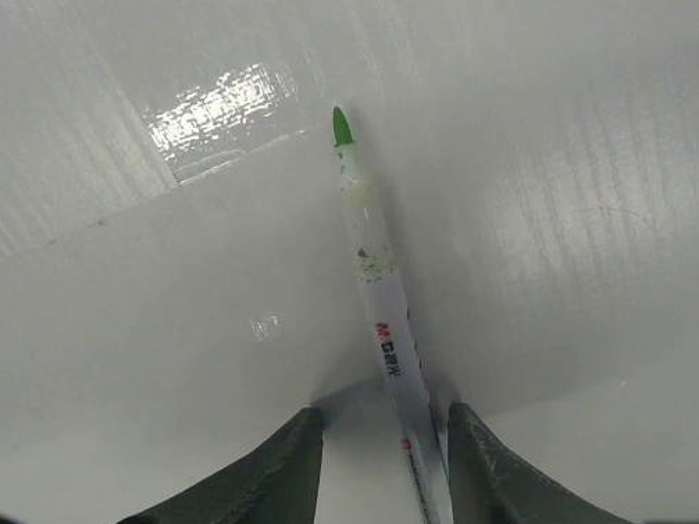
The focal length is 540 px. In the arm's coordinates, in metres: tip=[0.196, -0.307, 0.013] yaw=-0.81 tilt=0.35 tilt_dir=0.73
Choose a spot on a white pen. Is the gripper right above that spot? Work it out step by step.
White pen: at (377, 271)
Going straight down, the gripper lands at: (384, 414)
Gap right in the picture ≈ 0.000 m
Gap up in the picture ≈ 0.043 m
Picture right, in the arm's axes = (cos(yaw), sin(yaw)) = (cos(-0.81), sin(-0.81)) = (0.689, -0.724)
Picture up, in the arm's axes = (-sin(yaw), cos(yaw)) = (0.724, 0.689)
Move = gap right * picture right + gap up * picture up = 0.000 * (0.689, -0.724) + 0.043 * (0.724, 0.689) = (0.031, 0.030) m
Goal = tip + move = (0.196, -0.307) + (0.031, 0.030) = (0.227, -0.277) m
Distance to move = sqrt(0.031^2 + 0.030^2) = 0.043 m
Lined up (within 0.02 m)? 0.043 >= 0.02, so no
